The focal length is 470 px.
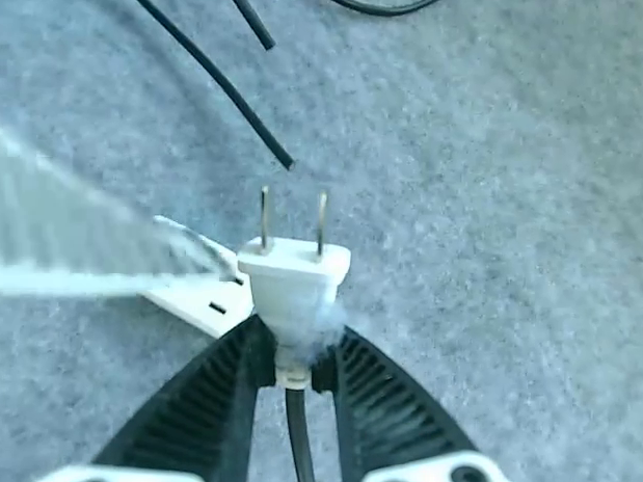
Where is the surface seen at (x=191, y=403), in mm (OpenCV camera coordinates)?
(-25, 32, 92)

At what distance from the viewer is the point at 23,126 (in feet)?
0.606

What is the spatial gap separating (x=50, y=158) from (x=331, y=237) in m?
0.114

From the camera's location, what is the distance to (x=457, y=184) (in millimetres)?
215

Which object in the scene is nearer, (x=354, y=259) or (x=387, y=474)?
(x=387, y=474)

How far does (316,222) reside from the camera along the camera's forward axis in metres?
0.197

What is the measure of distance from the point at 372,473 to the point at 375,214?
5.41 inches

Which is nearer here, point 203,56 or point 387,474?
point 387,474

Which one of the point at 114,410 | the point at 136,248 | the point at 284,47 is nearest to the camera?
the point at 136,248

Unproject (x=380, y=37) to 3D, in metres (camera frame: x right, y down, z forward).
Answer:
(0.028, -0.097, 0.225)

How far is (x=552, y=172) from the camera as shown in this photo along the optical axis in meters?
0.226

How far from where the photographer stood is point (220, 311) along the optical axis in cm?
16.6

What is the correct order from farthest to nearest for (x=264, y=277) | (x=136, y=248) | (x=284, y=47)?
(x=284, y=47) → (x=264, y=277) → (x=136, y=248)

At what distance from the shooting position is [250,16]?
0.674 feet

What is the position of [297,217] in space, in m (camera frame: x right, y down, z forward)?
(-0.010, -0.010, 0.196)

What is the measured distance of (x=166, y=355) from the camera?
176 mm

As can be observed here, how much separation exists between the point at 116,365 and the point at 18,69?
124 millimetres

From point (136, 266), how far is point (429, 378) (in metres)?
0.150

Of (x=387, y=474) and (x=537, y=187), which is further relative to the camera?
(x=537, y=187)

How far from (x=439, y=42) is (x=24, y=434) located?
240 millimetres

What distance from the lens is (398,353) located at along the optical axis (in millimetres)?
191

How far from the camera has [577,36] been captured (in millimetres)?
249

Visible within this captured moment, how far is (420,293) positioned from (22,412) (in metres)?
0.154
